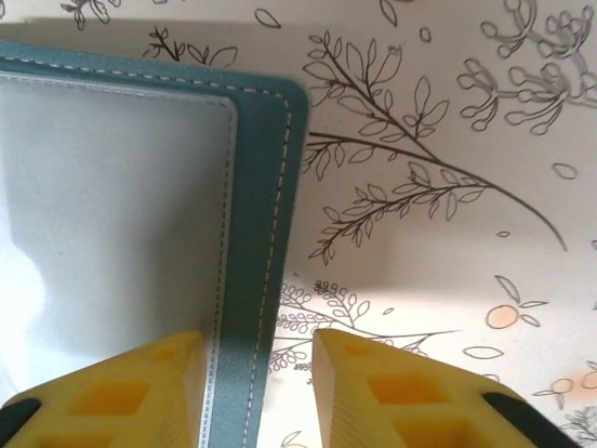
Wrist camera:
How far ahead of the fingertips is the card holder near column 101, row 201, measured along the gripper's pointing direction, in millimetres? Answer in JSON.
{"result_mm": 12}
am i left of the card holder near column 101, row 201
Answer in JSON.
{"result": false}
